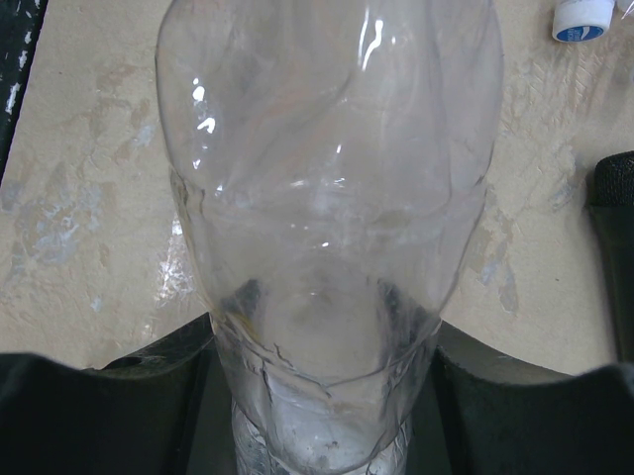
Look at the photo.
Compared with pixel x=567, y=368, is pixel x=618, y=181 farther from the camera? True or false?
false
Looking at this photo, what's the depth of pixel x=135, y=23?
231 mm
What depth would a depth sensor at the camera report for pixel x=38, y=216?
235 mm
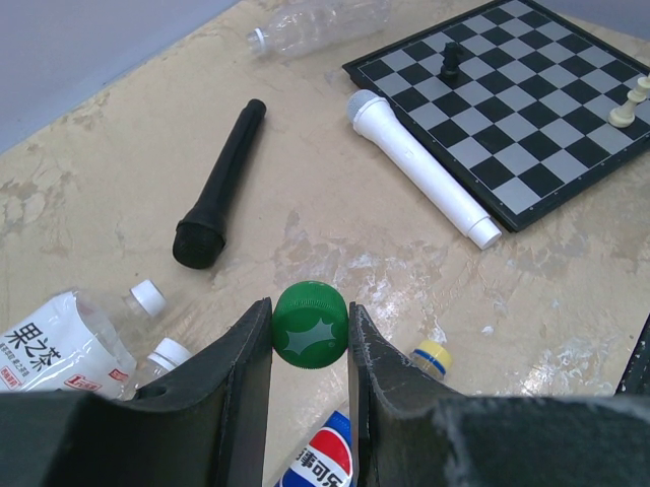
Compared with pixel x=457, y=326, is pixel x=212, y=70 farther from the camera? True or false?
true
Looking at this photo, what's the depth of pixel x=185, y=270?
402 mm
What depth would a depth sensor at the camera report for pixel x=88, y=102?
545 mm
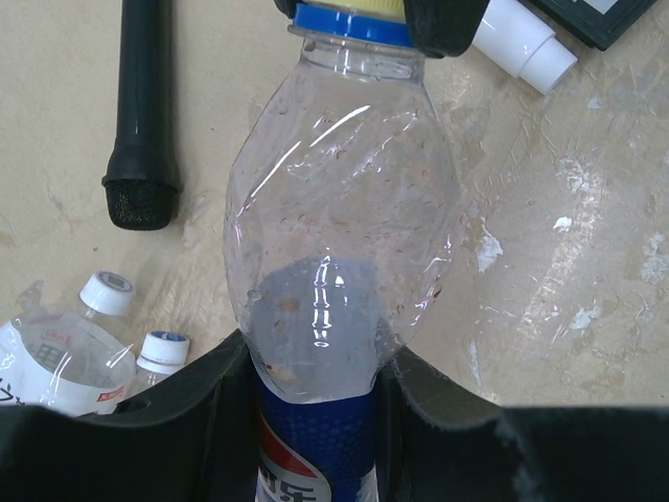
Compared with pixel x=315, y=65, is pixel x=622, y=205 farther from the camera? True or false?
true
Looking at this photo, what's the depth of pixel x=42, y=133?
347 mm
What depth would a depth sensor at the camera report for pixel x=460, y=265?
264 mm
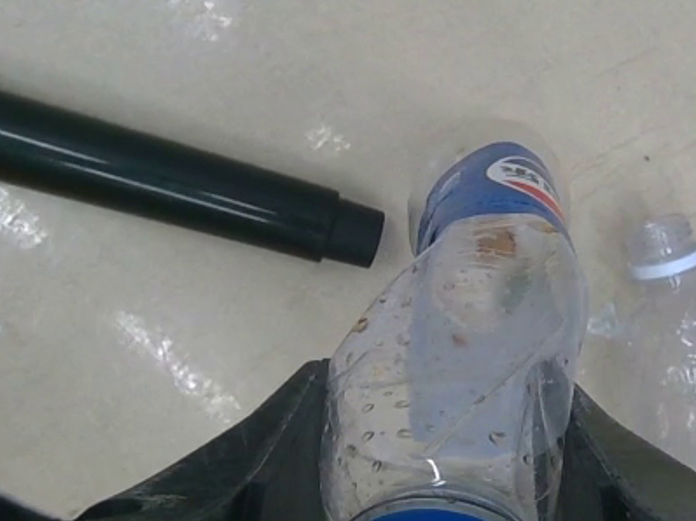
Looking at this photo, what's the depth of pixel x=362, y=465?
117 mm
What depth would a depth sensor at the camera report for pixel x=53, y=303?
311 mm
